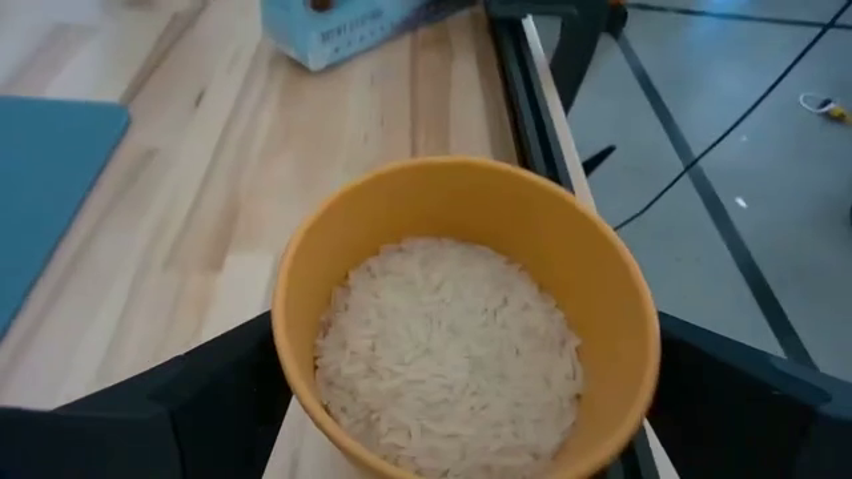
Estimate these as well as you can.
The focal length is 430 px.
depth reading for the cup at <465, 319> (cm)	10.3
